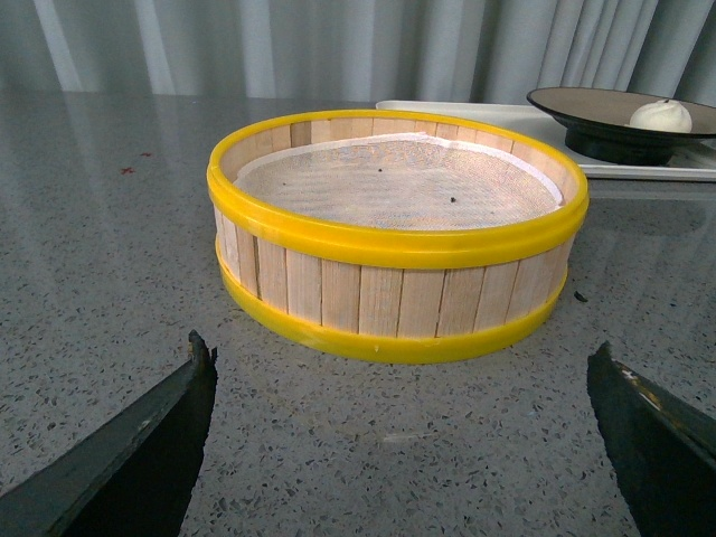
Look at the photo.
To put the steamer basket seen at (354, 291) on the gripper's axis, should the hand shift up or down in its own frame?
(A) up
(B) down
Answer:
B
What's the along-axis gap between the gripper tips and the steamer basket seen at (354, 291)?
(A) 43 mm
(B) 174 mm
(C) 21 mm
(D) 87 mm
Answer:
D
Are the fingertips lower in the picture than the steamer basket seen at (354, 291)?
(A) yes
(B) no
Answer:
A
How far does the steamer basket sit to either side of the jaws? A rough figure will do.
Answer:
left 10 mm
